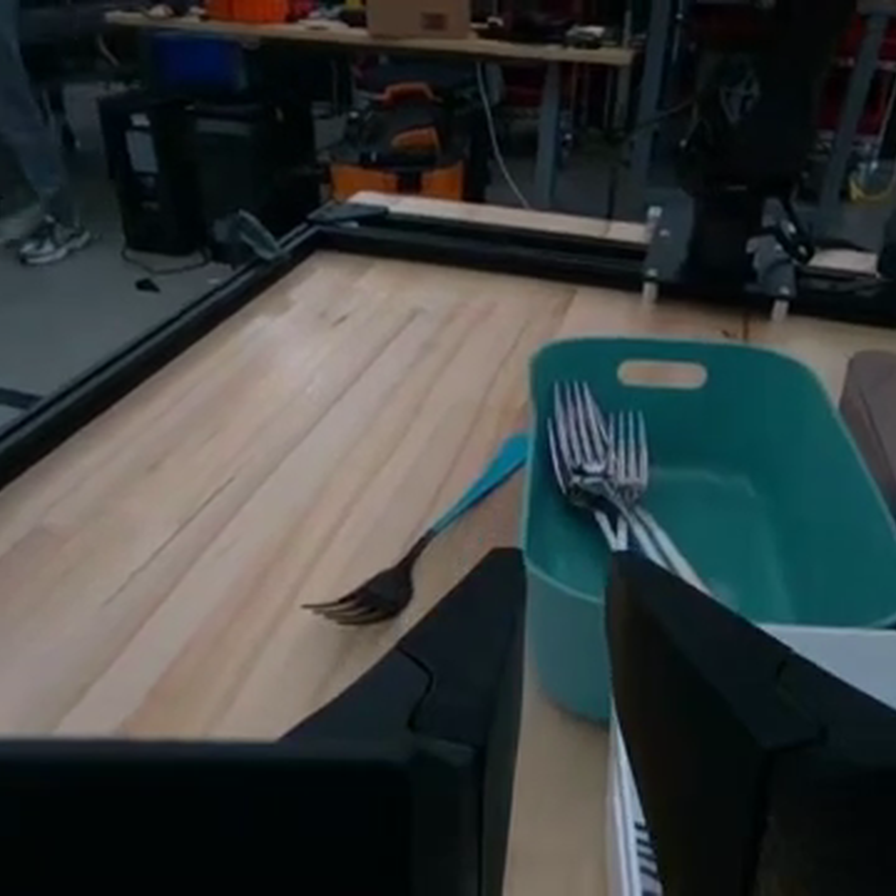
Counting only the direction the gripper points, the blue-handled fork near (x=411, y=548) is ahead of the jaw tips by twenty-seven centimetres.
Relative to the jaws, the side-to-side position of the blue-handled fork near (x=411, y=548) is six centimetres to the left.
